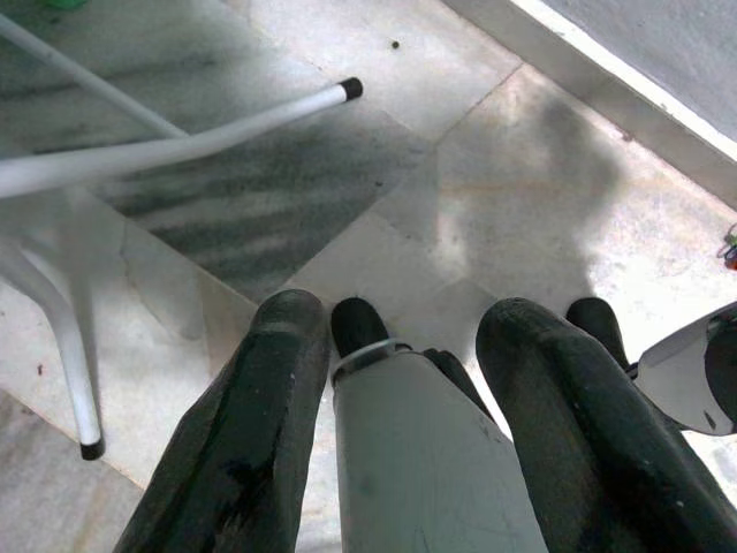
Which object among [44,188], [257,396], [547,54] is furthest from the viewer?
[547,54]

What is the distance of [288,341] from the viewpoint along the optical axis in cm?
7.4

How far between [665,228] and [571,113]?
0.21 metres

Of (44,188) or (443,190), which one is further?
(443,190)

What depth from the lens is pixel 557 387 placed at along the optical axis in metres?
0.07

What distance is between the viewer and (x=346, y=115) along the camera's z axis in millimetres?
650

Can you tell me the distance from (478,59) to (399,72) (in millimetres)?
114

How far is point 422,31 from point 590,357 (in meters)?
0.68

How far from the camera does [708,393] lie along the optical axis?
12.74 inches

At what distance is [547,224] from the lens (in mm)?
665

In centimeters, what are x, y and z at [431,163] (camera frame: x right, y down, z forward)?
(7.8, -15.5, 66.3)

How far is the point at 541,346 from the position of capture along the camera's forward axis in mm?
78

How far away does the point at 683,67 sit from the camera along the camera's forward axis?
1.575 feet

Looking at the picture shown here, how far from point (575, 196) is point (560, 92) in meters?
0.15

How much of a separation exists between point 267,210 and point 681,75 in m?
0.50

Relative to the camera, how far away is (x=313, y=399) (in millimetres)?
80

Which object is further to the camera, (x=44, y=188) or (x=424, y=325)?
(x=424, y=325)

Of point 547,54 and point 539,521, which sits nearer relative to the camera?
point 539,521

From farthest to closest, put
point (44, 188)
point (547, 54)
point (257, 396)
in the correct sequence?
1. point (547, 54)
2. point (44, 188)
3. point (257, 396)

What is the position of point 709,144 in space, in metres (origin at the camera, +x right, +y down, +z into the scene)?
(0.411, -0.157, 0.574)

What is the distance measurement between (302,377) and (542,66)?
0.69 metres

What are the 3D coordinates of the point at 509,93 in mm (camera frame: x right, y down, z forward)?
(190, -255, 666)

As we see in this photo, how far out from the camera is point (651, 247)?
0.66 m
